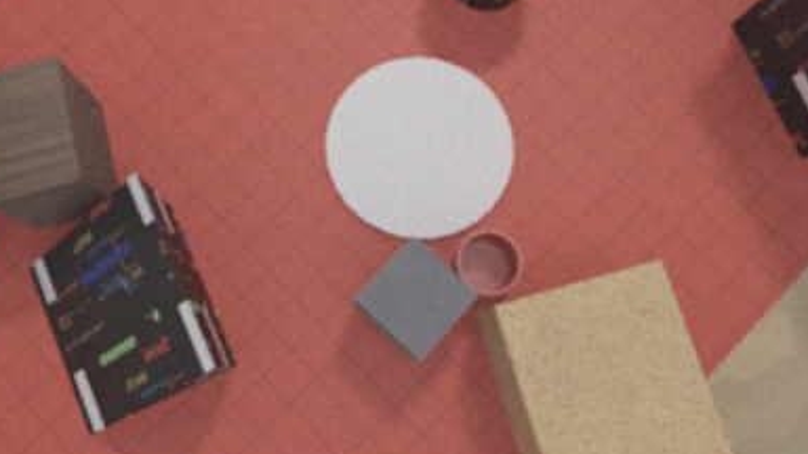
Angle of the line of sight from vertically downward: 10 degrees
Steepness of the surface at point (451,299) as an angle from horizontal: 0 degrees
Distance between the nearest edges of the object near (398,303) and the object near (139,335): 6.8 cm
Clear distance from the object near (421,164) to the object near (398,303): 0.5 cm
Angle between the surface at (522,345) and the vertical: 89 degrees
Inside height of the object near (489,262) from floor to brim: 2.4 cm
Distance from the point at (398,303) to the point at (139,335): 12.2 cm
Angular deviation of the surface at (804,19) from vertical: 0 degrees
